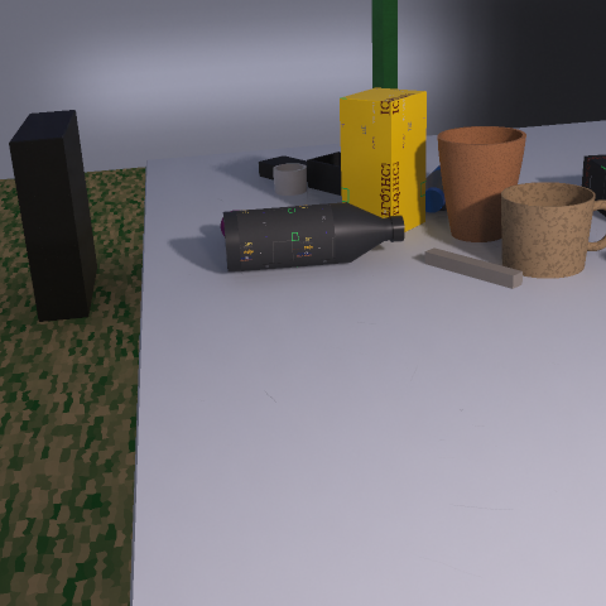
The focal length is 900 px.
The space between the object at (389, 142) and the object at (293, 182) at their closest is 15.0 centimetres.
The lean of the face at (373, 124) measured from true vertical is 0 degrees.
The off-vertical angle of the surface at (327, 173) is 0 degrees.
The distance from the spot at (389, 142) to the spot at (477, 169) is 10.7 centimetres.
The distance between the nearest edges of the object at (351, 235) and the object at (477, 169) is 7.4 centimetres.
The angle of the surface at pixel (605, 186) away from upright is 0 degrees.
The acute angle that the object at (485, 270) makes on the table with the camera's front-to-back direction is 42 degrees.
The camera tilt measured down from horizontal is 23 degrees.
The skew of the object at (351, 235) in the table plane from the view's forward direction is 85 degrees.
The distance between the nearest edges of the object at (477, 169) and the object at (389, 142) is 2.8 centimetres.
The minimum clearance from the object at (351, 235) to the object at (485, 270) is 2.8 centimetres.
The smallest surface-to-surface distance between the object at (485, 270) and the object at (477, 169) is 7.0 centimetres.
